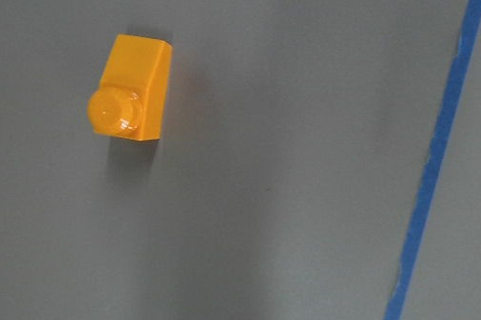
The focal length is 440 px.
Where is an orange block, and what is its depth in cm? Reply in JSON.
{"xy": [125, 107], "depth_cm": 25.0}
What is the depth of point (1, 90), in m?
0.31
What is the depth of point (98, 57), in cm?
30.0
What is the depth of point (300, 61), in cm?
28.4
